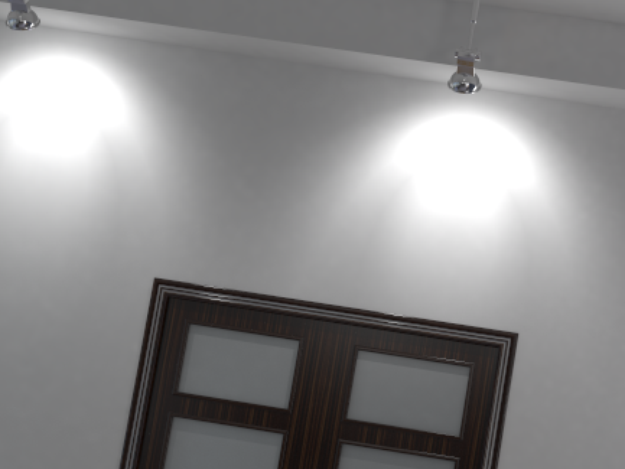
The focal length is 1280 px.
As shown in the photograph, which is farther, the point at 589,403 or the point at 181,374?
the point at 181,374

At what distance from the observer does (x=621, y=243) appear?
593 centimetres

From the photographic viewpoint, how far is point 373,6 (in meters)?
6.03

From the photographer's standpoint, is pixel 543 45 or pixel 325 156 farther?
pixel 325 156

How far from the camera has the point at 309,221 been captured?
620cm

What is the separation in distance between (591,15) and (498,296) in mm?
1351

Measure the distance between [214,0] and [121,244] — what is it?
4.05 feet

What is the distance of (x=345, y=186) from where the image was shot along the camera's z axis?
20.4ft

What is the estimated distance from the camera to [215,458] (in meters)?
6.10

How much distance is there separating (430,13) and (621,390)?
1.95 m

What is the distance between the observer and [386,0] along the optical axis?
6028mm

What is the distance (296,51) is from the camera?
243 inches

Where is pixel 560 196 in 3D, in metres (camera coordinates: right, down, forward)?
(1.17, -0.18, 6.02)

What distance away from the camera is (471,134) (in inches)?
242

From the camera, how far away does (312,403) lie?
605 centimetres

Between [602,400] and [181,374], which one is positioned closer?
[602,400]

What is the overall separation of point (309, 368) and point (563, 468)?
1.29m

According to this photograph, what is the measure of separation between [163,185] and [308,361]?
1.11 m

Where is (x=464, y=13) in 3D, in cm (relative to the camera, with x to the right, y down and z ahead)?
(70, -101, 596)

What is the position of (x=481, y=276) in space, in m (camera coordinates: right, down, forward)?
(0.79, 0.19, 6.01)

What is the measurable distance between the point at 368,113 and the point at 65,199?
1524 millimetres
